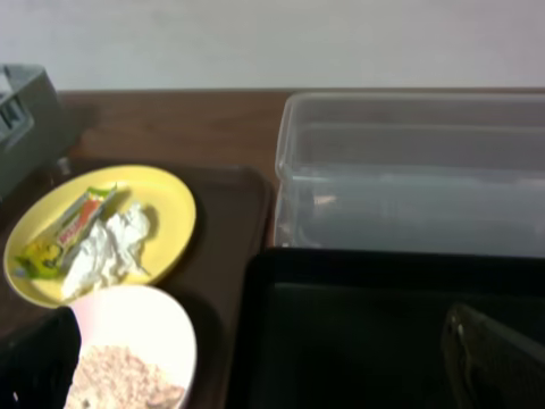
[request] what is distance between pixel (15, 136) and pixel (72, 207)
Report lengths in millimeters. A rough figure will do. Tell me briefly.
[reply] Roughly 128 millimeters.
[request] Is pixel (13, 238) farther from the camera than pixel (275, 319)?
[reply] Yes.
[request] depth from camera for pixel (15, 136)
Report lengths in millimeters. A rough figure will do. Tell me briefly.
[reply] It's 410 millimeters away.
